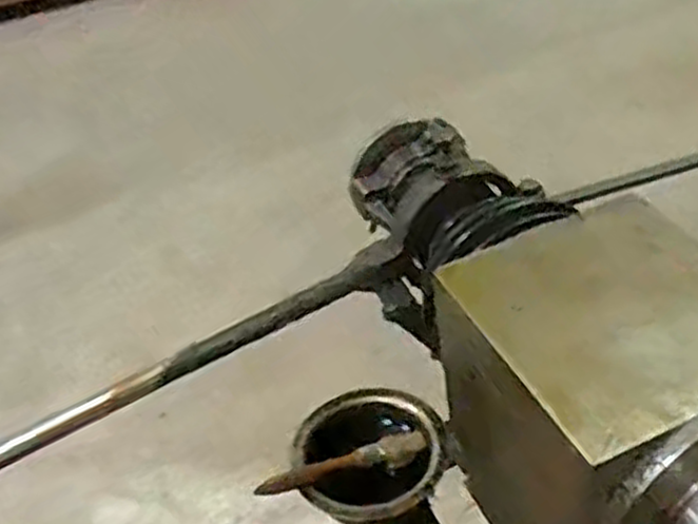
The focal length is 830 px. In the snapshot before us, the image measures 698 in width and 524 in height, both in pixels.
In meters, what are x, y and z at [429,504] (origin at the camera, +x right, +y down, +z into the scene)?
(0.072, 0.214, 0.733)

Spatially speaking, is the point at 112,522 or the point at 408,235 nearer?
the point at 408,235

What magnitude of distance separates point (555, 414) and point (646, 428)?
4.4 cm

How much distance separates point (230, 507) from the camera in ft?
5.41

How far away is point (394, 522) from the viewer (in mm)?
730

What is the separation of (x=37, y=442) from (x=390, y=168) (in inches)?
13.49

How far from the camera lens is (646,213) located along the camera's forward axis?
529 millimetres

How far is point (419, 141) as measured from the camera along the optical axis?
703 mm

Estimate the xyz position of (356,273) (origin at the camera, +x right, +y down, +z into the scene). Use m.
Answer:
(0.007, 0.009, 0.649)

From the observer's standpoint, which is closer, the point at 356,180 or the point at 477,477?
the point at 477,477

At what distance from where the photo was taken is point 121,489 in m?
1.72

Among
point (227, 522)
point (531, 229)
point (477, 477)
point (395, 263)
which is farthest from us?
point (227, 522)

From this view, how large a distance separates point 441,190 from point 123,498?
129.1cm

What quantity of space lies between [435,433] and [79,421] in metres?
0.29

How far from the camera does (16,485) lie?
5.577 feet

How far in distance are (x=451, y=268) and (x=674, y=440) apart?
0.17 metres

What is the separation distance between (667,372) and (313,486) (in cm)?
36.7

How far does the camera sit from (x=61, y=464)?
175.5 centimetres

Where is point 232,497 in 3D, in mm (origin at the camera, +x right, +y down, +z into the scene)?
(-227, 462, 1664)

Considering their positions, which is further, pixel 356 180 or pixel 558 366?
pixel 356 180

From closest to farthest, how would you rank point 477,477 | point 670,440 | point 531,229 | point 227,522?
point 670,440
point 531,229
point 477,477
point 227,522

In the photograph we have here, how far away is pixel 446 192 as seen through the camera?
64.2cm

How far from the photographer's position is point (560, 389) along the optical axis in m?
0.41
